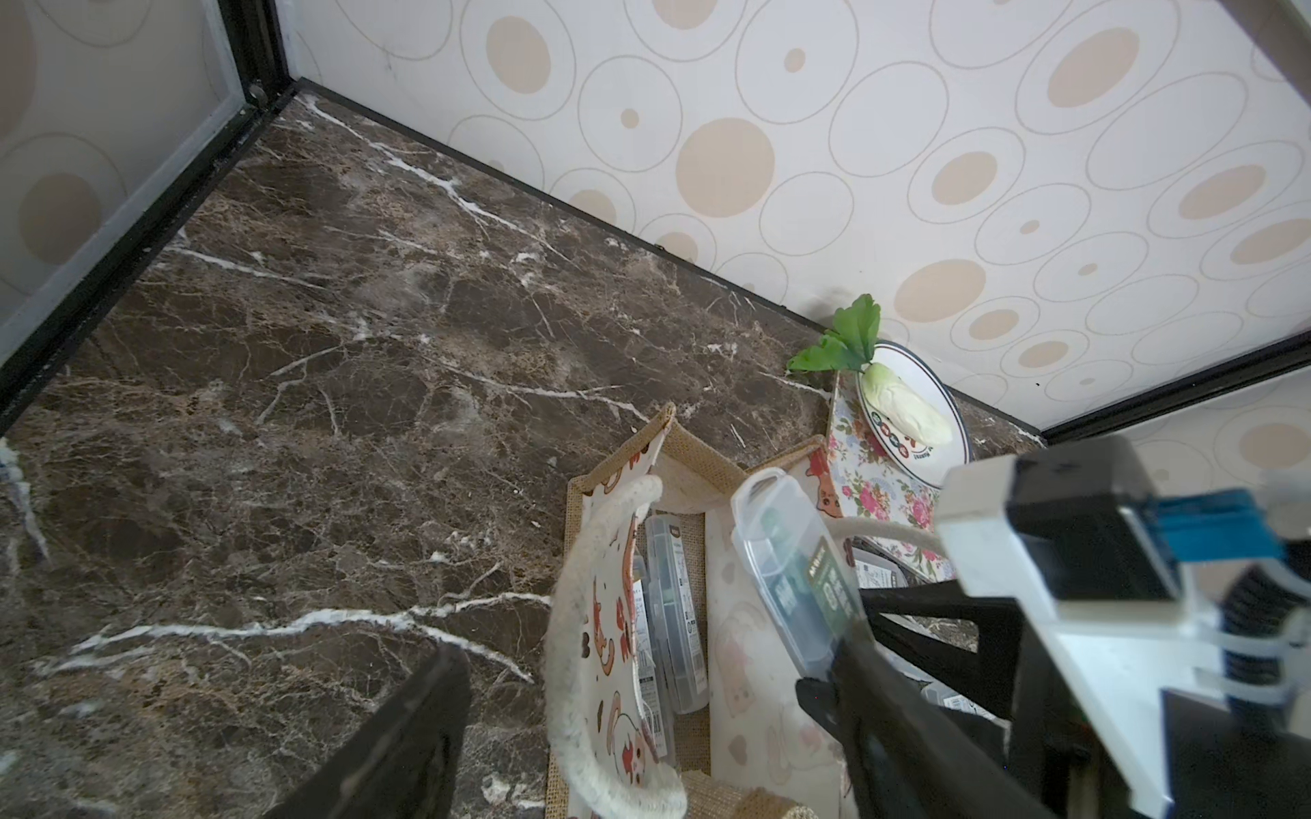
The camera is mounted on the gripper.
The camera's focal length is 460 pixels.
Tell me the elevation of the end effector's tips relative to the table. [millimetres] around 253 millimeters
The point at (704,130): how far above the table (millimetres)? around 119 millimeters
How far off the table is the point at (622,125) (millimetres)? around 84 millimeters
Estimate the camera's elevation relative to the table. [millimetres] around 350 millimeters
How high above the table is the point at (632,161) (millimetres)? around 57 millimeters
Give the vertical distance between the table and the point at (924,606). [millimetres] around 204 millimeters
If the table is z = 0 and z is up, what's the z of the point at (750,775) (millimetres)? around 48 millimeters
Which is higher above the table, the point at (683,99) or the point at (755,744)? the point at (683,99)
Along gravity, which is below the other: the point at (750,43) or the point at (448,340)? the point at (448,340)
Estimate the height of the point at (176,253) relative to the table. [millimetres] around 0 millimeters
